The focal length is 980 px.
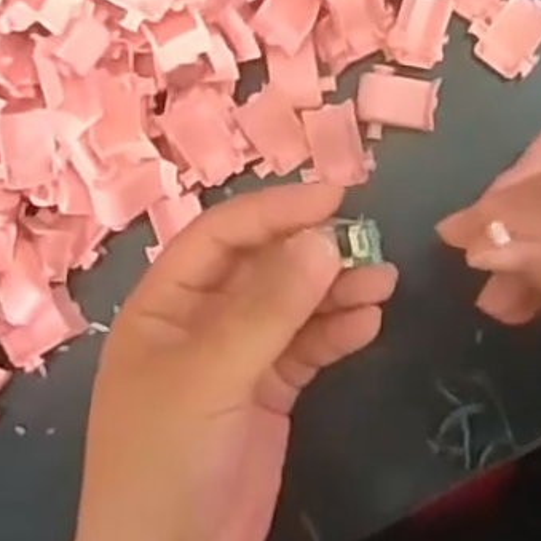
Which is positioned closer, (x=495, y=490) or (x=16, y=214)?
(x=16, y=214)

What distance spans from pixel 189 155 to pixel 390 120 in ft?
0.263

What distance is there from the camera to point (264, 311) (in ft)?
1.012

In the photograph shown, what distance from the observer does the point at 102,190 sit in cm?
37.9

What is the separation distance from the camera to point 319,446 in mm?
416

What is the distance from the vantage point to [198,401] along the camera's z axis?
309mm

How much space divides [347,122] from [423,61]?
0.131ft

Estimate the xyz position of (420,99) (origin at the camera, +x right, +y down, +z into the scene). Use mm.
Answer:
(60, -68, 384)

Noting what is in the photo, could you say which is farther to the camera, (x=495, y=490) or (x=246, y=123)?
(x=495, y=490)

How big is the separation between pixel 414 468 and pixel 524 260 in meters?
0.146

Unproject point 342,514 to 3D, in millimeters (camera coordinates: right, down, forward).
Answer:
(30, 101, 408)

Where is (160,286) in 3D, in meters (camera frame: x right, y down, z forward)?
(-0.036, 0.005, 0.329)

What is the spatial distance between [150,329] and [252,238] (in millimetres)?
44

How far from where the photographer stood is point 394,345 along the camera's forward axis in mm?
407

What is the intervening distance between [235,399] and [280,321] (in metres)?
0.028

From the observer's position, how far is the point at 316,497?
1.349ft

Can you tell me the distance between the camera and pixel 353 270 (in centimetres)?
31.8

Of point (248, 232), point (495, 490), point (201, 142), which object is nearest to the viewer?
point (248, 232)

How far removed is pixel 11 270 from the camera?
1.296 ft

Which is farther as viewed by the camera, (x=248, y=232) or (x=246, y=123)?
(x=246, y=123)

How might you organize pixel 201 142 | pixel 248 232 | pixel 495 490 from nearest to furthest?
1. pixel 248 232
2. pixel 201 142
3. pixel 495 490

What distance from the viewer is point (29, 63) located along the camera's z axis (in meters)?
0.363
